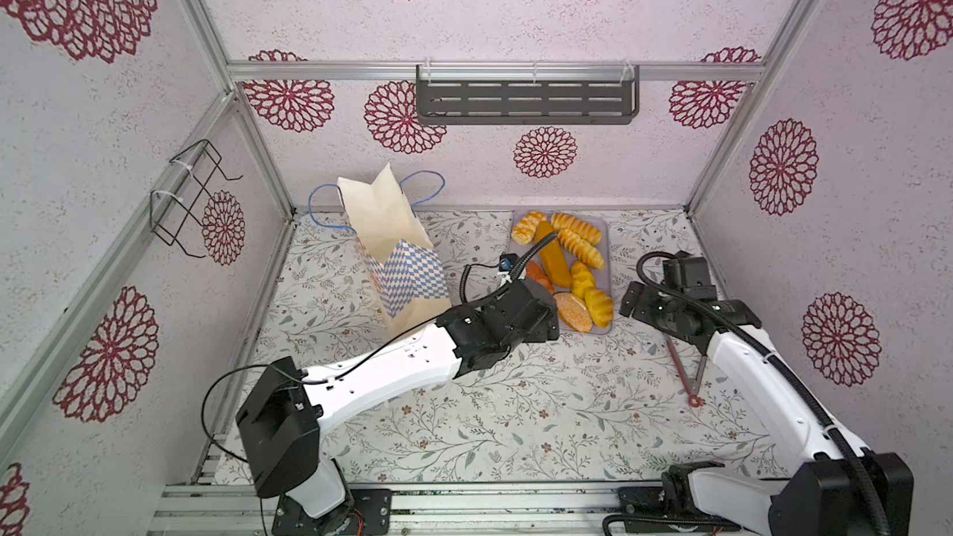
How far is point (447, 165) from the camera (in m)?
1.174
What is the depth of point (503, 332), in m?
0.578
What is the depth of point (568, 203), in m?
1.288
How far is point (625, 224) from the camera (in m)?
1.209
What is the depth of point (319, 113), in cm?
104.4
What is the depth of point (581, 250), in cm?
107.5
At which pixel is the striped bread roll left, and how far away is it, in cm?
(523, 232), 112.8 cm
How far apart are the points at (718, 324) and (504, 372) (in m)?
0.476
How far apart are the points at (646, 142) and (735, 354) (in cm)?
73.8
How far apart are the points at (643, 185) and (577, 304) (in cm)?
47.9
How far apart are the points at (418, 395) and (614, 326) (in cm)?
46.9
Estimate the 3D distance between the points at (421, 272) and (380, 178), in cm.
23.4
